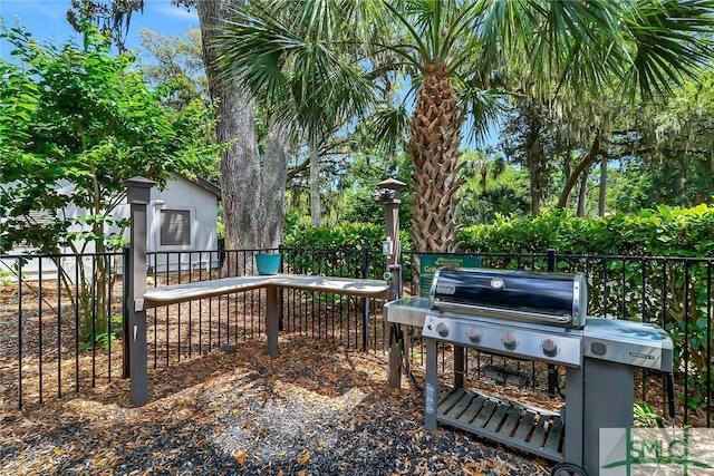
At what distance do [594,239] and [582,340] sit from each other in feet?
6.18

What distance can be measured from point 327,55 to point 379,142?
2.16 m

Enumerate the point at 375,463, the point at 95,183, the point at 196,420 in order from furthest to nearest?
1. the point at 95,183
2. the point at 196,420
3. the point at 375,463

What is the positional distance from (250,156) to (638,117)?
1003 centimetres

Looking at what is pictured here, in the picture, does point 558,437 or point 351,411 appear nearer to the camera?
point 558,437

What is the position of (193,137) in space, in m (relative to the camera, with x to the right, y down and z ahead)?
(-2.02, -1.24, 4.26)

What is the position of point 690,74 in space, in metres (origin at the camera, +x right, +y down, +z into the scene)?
(2.84, -1.40, 2.95)

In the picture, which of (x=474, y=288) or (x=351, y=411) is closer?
(x=474, y=288)

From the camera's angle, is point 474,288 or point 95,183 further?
point 95,183

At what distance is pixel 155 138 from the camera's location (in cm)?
388

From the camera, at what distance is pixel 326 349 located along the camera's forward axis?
13.5 ft

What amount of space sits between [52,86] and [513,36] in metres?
4.23

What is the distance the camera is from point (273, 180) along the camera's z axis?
8.45 meters

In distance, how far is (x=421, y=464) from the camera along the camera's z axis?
2.12m

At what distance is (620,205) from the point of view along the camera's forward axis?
21.9 metres

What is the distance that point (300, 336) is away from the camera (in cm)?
464

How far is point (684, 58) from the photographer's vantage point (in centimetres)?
296

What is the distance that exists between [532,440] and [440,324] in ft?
2.88

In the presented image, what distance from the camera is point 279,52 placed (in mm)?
3693

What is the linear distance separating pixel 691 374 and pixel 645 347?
180cm

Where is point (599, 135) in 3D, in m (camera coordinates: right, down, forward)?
(6.58, -2.78, 9.35)

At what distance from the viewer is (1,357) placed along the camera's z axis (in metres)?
3.93

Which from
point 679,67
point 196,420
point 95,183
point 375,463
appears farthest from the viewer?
point 95,183
